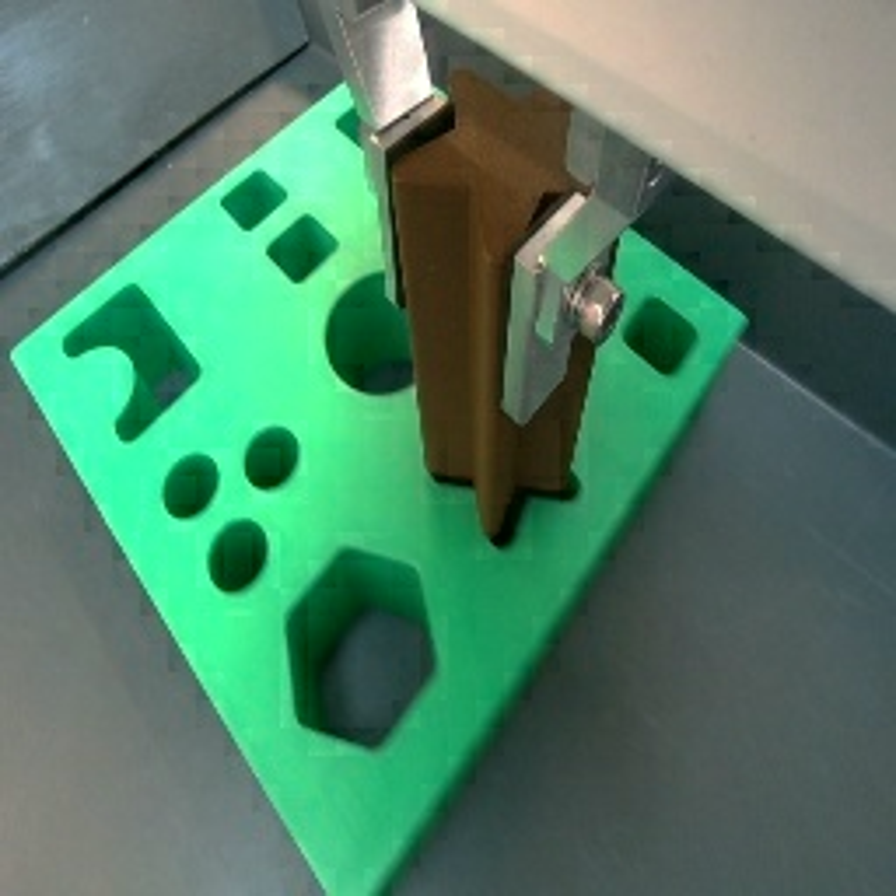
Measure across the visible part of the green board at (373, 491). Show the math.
Actual size ≈ 23.9 cm
Edge pixels: (76, 297), (562, 616)
Size in pixels = √((562 − 76)² + (616 − 297)²) = 581 px
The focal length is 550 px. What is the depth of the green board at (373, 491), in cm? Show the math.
Depth = focal length × actual size / size in pixels = 550 × 23.9 / 581 = 22.6 cm
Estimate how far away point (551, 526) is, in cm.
19.9
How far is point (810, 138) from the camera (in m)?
0.06
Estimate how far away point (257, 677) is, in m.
0.18
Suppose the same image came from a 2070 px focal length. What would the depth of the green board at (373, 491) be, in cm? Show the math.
Depth = focal length × actual size / size in pixels = 2070 × 23.9 / 581 = 85.2 cm
